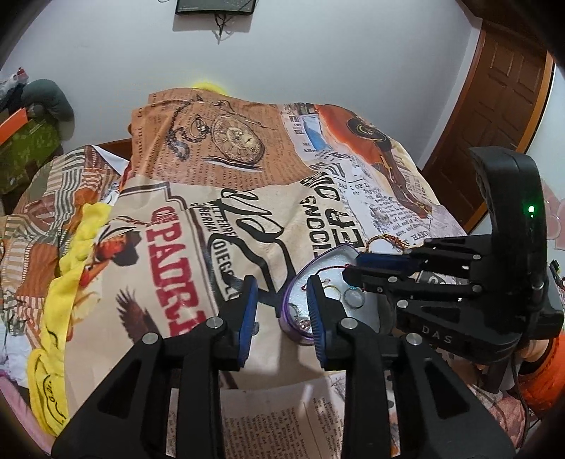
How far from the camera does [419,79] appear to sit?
1189mm

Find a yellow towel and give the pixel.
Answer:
(60, 281)

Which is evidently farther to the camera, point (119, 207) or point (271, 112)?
point (271, 112)

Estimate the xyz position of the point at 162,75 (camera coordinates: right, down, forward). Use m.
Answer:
(-0.664, -0.838, 0.832)

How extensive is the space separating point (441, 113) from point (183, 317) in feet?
7.98

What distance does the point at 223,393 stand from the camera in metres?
0.12

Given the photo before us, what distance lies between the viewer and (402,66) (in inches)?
43.05

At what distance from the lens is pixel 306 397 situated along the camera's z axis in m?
0.13

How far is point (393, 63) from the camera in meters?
1.07

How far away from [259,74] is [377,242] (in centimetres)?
120.4

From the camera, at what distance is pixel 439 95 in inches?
52.21

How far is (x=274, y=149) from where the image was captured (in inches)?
19.30

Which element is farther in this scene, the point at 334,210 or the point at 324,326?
the point at 334,210

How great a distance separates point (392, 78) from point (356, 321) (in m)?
1.77

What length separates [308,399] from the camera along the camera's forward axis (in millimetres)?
131

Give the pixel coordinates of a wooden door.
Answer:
(494,105)

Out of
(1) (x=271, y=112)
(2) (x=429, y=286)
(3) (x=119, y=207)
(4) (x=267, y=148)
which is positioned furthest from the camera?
(1) (x=271, y=112)

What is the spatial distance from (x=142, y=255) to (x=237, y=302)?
13.0 centimetres

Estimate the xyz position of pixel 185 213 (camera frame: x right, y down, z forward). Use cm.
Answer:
(-11.1, -1.6, 22.9)
